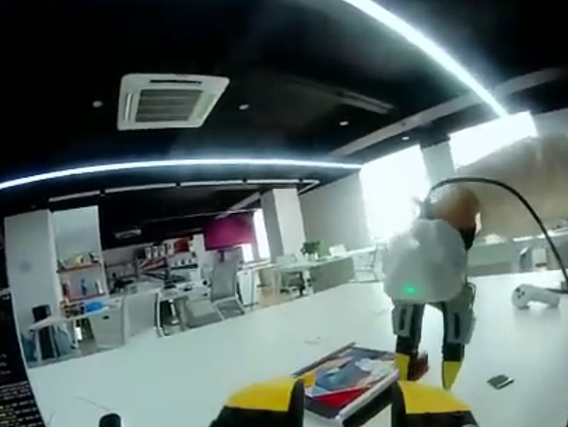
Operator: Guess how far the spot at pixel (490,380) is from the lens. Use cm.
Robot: 28.7 centimetres
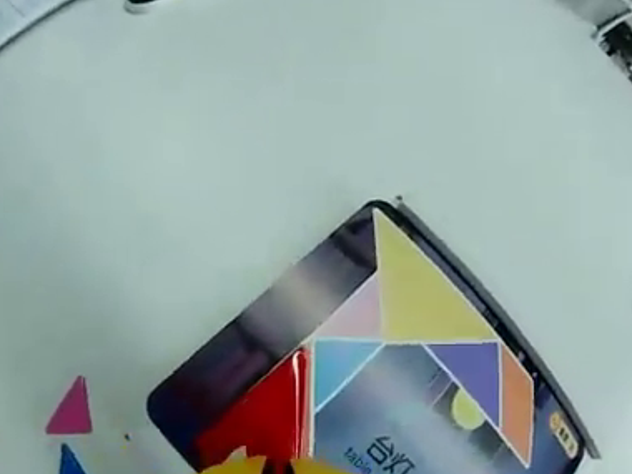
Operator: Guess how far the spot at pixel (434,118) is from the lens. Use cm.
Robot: 23.4 centimetres
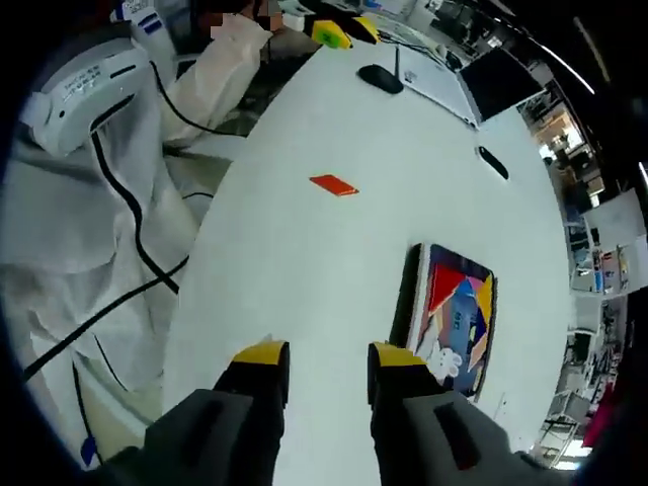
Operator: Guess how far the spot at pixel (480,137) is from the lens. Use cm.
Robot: 40.6 centimetres
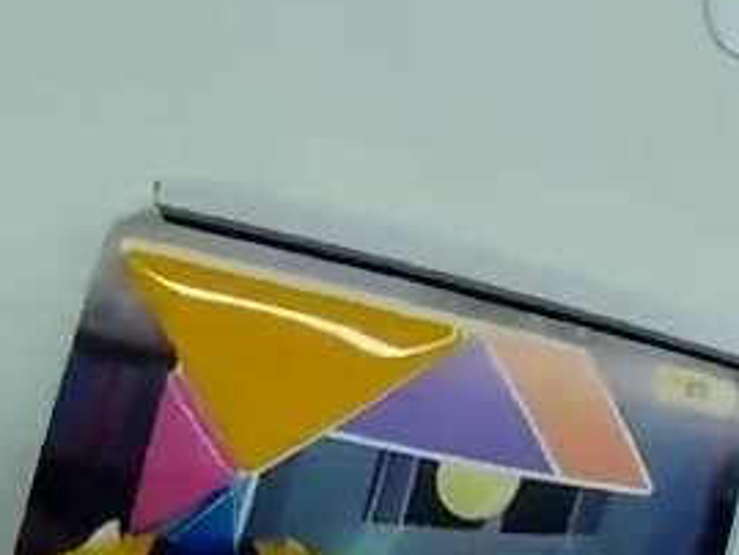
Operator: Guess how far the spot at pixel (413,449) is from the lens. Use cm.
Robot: 13.5 centimetres
